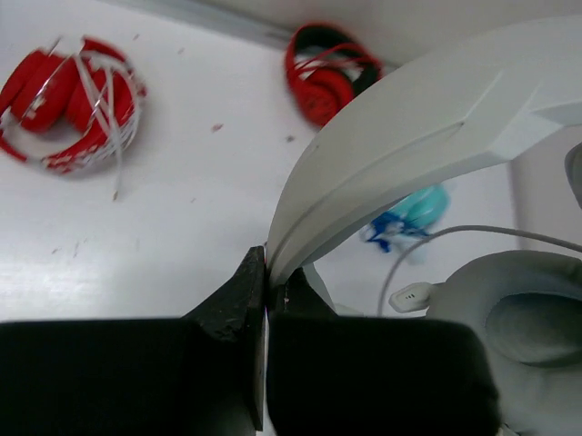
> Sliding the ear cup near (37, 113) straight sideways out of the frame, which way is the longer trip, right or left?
right
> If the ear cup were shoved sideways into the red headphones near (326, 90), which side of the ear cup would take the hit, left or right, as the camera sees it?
right
